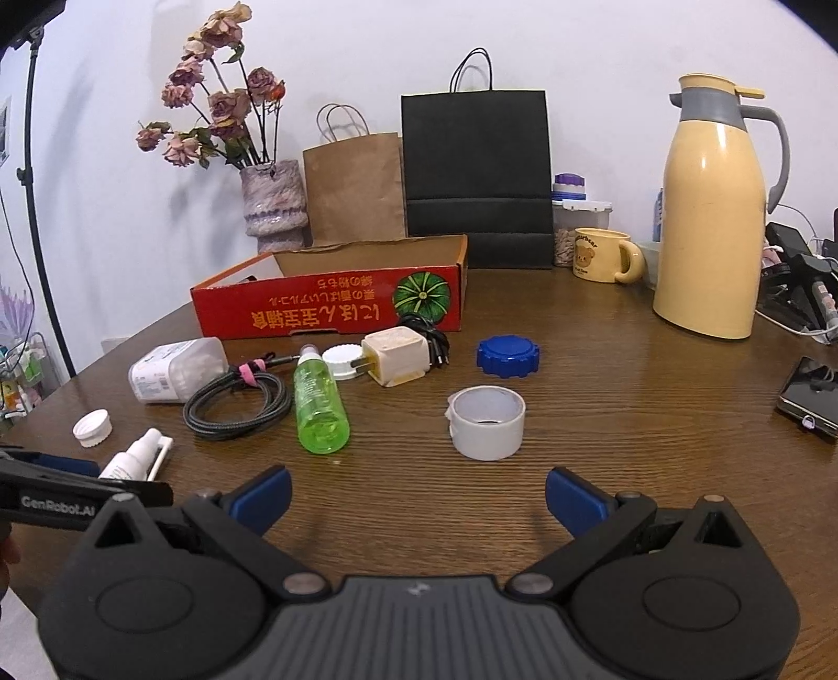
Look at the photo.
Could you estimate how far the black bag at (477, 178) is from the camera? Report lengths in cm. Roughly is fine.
59 cm.
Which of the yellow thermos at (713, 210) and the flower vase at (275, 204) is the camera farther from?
The flower vase.
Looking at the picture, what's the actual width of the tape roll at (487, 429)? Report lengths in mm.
44 mm.
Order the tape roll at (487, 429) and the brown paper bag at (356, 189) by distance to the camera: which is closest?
The tape roll.
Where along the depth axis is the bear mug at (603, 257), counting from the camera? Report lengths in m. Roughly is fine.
0.54 m.
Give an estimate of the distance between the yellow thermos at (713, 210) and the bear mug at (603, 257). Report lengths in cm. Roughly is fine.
24 cm.
